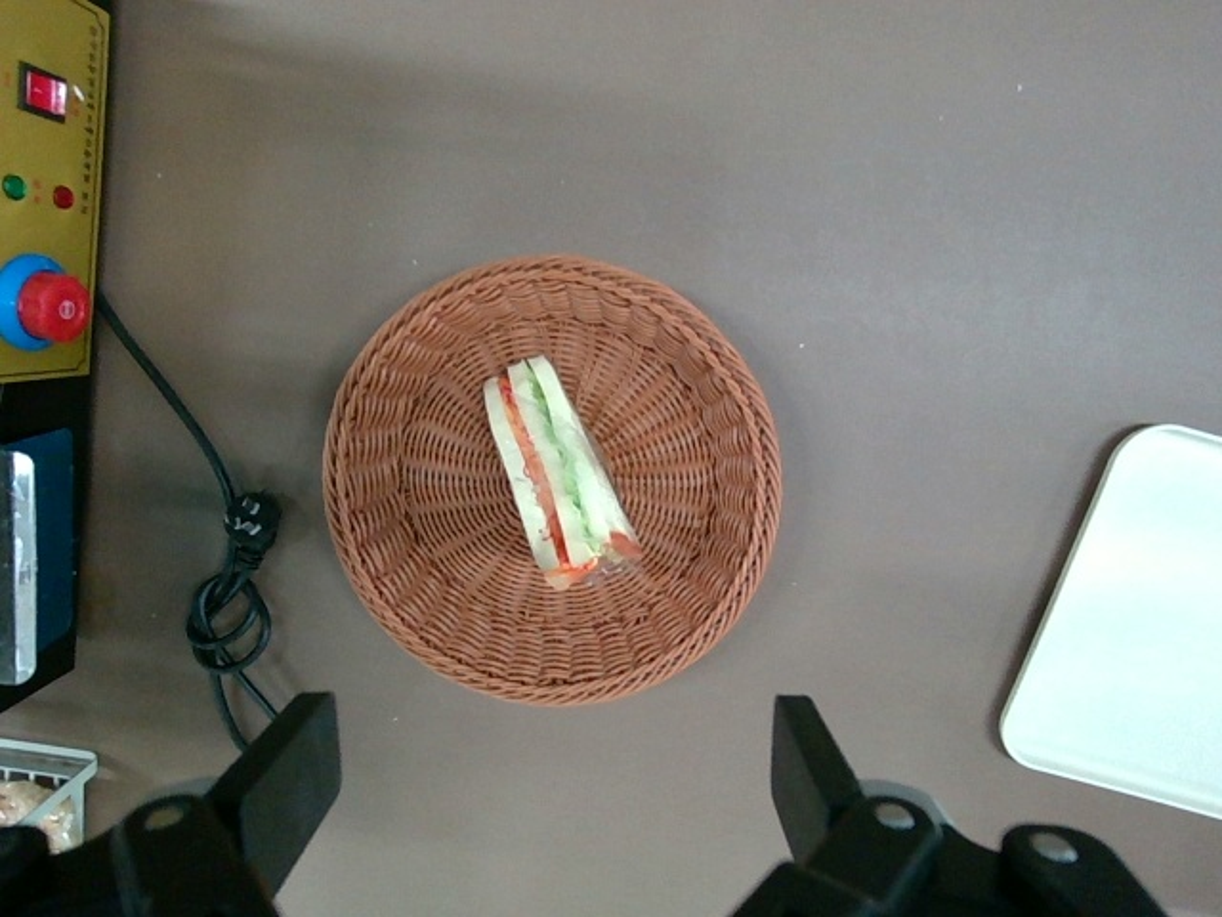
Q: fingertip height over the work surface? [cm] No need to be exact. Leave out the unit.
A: 37
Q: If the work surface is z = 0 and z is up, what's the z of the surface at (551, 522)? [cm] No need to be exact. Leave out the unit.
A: 11
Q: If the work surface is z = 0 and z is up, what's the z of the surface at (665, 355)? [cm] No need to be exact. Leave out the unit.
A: 3
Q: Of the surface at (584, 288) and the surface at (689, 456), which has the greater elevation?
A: surface at (584, 288)
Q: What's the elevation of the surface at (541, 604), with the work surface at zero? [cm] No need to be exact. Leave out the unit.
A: 2
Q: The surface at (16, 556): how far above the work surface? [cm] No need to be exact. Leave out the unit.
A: 9
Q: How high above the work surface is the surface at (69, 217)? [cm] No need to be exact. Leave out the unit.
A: 4
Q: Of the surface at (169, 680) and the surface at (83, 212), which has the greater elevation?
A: surface at (83, 212)
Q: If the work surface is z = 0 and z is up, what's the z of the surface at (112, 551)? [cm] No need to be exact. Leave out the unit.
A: 0
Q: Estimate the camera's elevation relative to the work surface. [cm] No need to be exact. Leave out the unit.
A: 52
